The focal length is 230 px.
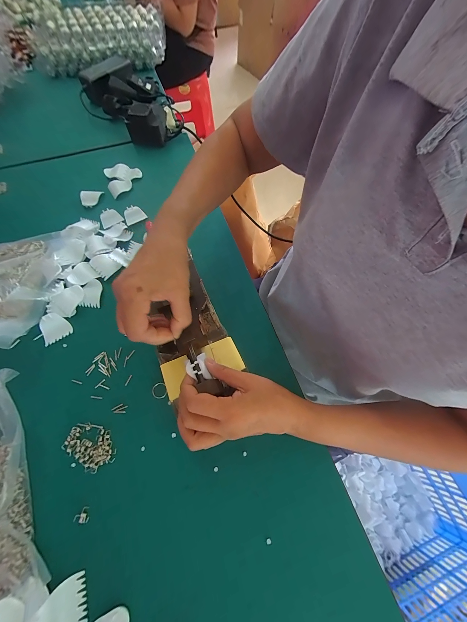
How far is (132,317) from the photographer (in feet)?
0.734

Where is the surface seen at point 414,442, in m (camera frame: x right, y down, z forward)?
(0.199, 0.145, 0.251)

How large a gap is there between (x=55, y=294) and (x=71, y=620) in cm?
37.1

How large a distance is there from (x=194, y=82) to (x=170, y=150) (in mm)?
1140

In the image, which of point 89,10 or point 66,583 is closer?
point 66,583

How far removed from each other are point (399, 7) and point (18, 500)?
0.562 meters

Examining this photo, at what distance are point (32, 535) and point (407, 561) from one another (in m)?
1.015

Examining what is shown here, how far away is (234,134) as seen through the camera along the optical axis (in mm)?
310

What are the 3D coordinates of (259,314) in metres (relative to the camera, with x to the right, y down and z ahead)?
(0.052, 0.006, 0.449)

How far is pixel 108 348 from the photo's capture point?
336mm

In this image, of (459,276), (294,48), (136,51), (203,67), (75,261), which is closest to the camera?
(459,276)

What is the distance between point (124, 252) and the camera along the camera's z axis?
1.276 feet

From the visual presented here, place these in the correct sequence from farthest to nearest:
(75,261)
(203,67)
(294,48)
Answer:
(203,67), (75,261), (294,48)

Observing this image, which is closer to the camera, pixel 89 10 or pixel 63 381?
pixel 63 381

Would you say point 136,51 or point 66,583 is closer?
point 66,583

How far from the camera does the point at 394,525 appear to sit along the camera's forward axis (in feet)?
2.418

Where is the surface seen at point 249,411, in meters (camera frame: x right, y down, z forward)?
(0.017, 0.106, 0.241)

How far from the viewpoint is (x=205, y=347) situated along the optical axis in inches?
12.87

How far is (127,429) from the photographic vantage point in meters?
0.295

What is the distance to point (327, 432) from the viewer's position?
25.6 centimetres

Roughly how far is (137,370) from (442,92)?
0.380m

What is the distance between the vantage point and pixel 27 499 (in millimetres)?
264

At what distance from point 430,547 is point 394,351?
98.0 centimetres
